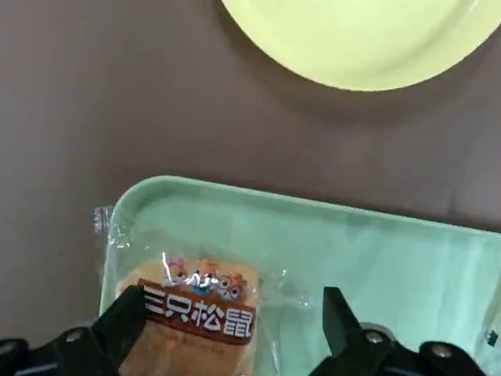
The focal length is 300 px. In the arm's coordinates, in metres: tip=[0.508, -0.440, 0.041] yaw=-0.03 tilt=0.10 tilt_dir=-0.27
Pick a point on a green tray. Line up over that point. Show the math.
Green tray: pixel (416, 277)
Spot straight below the gripper: (235, 290)
Offset right in the picture ≈ 0.125 m
Offset up in the picture ≈ -0.016 m (measured in the arm's xy plane; from this camera angle, the point appears above the landing spot)
Picture right, in the arm's axes = (cos(yaw), sin(yaw)) = (cos(-0.03), sin(-0.03)) = (1.000, -0.030)
Picture up, in the arm's axes = (-sin(yaw), cos(yaw)) = (0.030, 1.000)
Move = offset right * picture right + offset up * picture up = 0.125 * (1.000, -0.030) + (-0.016) * (0.030, 1.000) = (0.125, -0.020) m
New position = tip + move = (0.508, -0.440) + (0.125, -0.020) = (0.633, -0.460) m
Length of the move = sqrt(0.125^2 + (-0.020)^2) = 0.127 m
Lined up already (within 0.02 m)? 0.127 >= 0.02, so no
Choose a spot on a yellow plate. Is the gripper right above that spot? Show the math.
Yellow plate: pixel (354, 45)
Spot straight below the gripper: (235, 290)
Offset right in the picture ≈ 0.073 m
Offset up in the picture ≈ 0.132 m
Picture right, in the arm's axes = (cos(yaw), sin(yaw)) = (cos(-0.03), sin(-0.03)) = (1.000, -0.030)
Picture up, in the arm's axes = (-sin(yaw), cos(yaw)) = (0.030, 1.000)
Move = offset right * picture right + offset up * picture up = 0.073 * (1.000, -0.030) + 0.132 * (0.030, 1.000) = (0.077, 0.130) m
New position = tip + move = (0.508, -0.440) + (0.077, 0.130) = (0.585, -0.310) m
Length of the move = sqrt(0.077^2 + 0.130^2) = 0.151 m
Lined up (within 0.02 m)? 0.151 >= 0.02, so no
